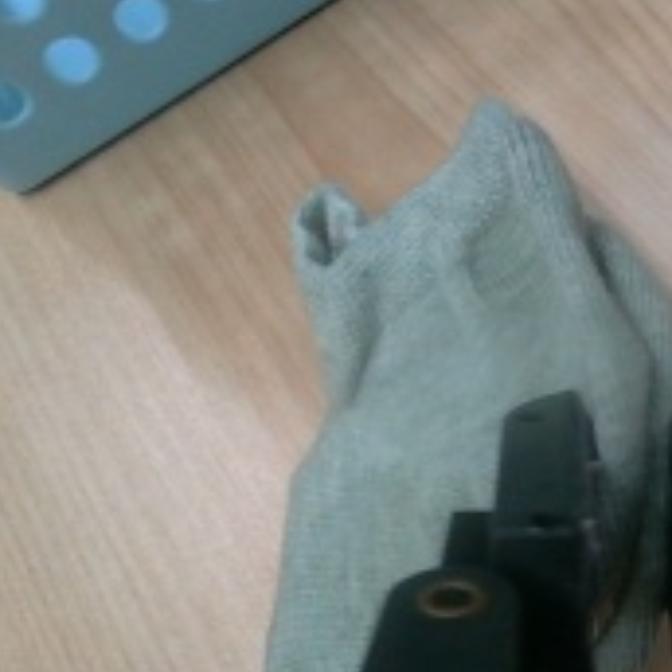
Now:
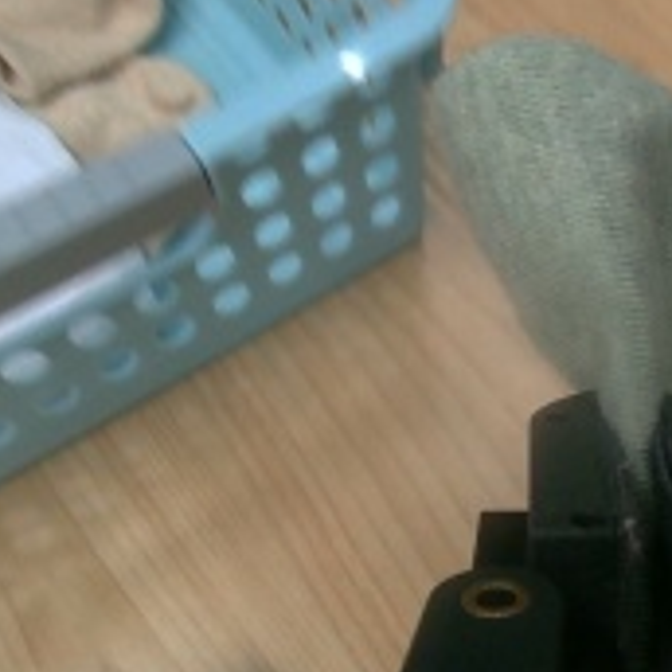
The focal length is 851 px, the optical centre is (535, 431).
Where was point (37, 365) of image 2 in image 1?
out of view
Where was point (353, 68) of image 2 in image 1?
out of view
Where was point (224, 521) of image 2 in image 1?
[534, 51]
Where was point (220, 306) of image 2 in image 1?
out of view
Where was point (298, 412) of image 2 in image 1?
out of view
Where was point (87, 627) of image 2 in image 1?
[393, 165]
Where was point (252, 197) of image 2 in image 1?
out of view
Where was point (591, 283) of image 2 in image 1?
moved
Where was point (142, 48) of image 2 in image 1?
out of view
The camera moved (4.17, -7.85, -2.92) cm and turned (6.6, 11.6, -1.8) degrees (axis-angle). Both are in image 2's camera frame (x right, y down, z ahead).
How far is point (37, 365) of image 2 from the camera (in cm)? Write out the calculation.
In image 1: out of view, so can't triangulate
Estimated depth ≈ 18.0 cm
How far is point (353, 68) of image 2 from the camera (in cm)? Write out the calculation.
In image 1: out of view, so can't triangulate
Estimated depth ≈ 16.0 cm
